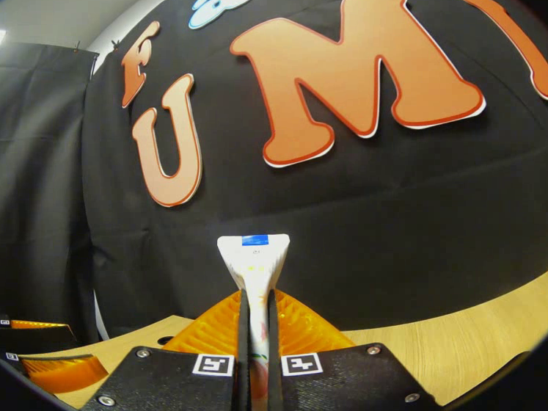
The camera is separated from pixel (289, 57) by 30.7cm.
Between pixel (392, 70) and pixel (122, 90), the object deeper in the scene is pixel (122, 90).
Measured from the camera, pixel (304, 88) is 31.1cm away.
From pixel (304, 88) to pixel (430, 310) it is 44.7cm.
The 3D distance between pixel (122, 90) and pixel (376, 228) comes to 92.2cm.
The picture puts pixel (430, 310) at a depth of 28.0cm.
